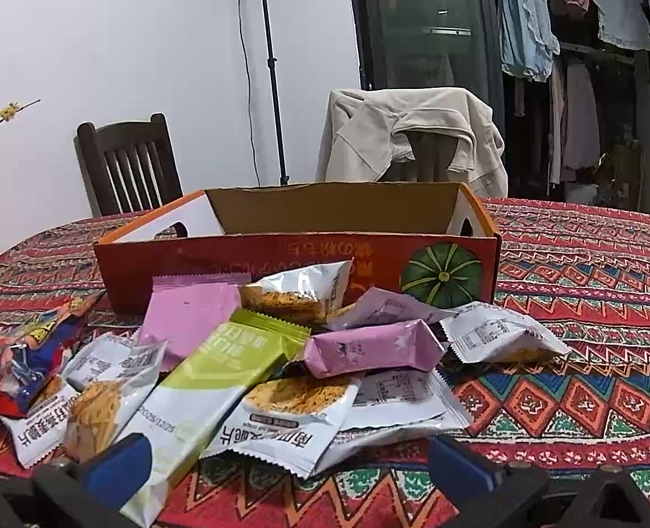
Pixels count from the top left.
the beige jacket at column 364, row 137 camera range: 48 inches.
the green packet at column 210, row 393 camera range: 8 inches.
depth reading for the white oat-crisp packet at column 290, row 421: 7 inches.
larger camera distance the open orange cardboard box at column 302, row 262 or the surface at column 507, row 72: The surface at column 507, row 72.
